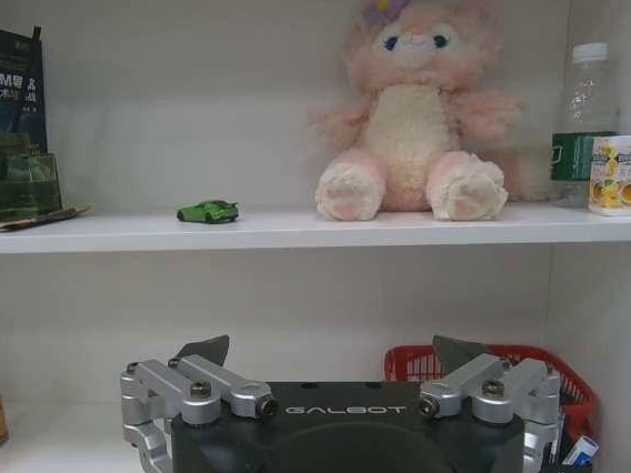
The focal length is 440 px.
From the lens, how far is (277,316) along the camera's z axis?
707 mm

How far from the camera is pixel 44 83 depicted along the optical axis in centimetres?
66.3

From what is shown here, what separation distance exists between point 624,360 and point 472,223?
0.25 m

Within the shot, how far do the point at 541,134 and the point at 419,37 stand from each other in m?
0.24

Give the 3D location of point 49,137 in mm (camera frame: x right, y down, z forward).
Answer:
(-418, -156, 680)

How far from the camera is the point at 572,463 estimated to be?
42.8cm

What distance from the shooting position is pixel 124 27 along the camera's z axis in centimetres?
63.8

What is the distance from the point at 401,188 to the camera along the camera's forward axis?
1.678 ft

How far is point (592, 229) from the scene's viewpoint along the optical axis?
41.3 cm

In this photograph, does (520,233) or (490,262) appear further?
(490,262)

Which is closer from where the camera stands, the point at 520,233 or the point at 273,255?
the point at 520,233

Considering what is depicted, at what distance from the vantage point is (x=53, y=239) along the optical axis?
17.92 inches

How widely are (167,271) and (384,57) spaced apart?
1.507 feet

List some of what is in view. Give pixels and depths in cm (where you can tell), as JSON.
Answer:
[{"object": "pink plush", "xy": [413, 109], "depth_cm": 51.3}, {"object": "water bottle", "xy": [582, 121]}, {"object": "green car", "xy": [209, 211], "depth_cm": 48.5}]

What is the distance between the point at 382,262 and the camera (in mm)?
678

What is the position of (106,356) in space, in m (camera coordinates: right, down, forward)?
(-0.362, 0.209, 0.744)

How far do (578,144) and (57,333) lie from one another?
825 mm

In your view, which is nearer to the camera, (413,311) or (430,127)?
(430,127)
